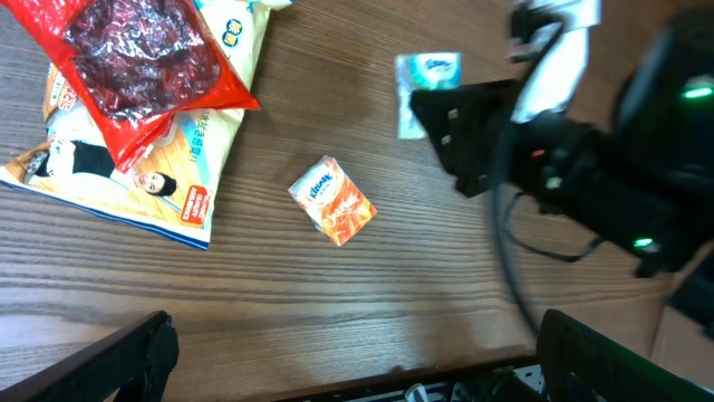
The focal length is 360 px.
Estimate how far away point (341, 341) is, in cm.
40.3
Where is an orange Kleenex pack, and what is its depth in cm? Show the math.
Location: (326, 193)
Opposite edges: (308, 172), (357, 232)
Apparent size = sqrt((357 - 308)^2 + (232 - 172)^2) = 77 px
Actual size: about 7.3 cm
Depth = focal length * actual size / apparent size = 360 * 7.3 / 77 = 34.1 cm
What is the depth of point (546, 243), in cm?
54.1
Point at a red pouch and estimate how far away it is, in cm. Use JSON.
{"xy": [135, 54], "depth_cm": 22.3}
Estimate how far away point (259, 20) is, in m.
0.272
